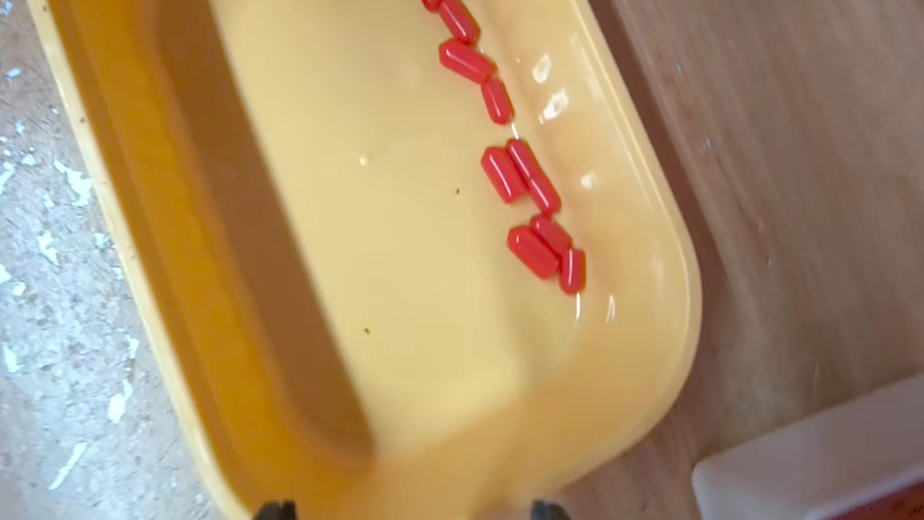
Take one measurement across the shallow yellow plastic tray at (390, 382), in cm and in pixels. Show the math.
Real span ≈ 17.4 cm
Opposite edges: (114, 236), (604, 40)
Apparent span = √((604 − 114)² + (236 − 40)²) = 528 px
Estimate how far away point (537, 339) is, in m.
0.231
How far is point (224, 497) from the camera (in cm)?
15.2
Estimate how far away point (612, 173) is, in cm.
20.5
